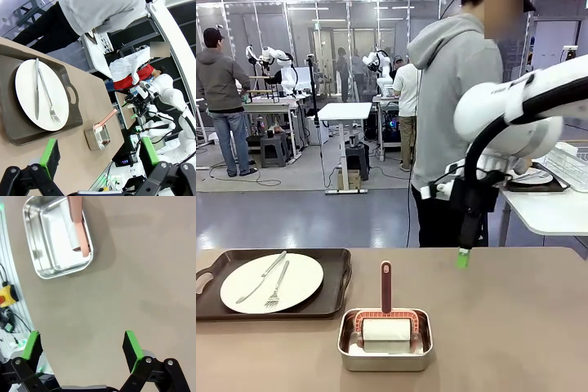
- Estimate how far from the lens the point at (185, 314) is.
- About 270 mm from the camera.
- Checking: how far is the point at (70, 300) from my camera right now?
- Around 333 mm.
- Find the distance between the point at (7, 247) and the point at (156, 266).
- Roughly 582 mm.
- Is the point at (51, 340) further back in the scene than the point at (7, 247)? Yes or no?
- no
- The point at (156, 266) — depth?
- It's 266 mm away.
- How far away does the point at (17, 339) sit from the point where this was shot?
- The point at (17, 339) sits about 619 mm away.
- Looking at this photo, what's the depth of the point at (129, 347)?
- About 116 mm.
